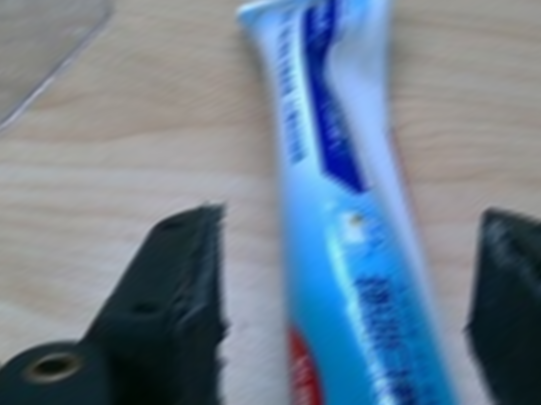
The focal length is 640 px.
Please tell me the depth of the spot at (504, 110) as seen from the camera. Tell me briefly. Somewhere near 215 millimeters.
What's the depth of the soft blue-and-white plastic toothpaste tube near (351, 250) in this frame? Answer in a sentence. I'd estimate 137 millimeters.
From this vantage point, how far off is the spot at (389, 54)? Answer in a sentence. Its depth is about 237 millimeters.
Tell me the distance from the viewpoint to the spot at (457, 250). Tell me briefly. Roughly 180 millimeters from the viewpoint.
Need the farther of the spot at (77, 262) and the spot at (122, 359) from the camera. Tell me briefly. Farther: the spot at (77, 262)
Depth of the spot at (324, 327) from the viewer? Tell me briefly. 129 millimeters from the camera.
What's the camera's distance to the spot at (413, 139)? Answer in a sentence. It's about 209 millimeters away.
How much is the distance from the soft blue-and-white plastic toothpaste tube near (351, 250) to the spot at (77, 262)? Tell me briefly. Estimated: 88 millimeters.
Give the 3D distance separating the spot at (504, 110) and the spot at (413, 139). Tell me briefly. roughly 35 millimeters
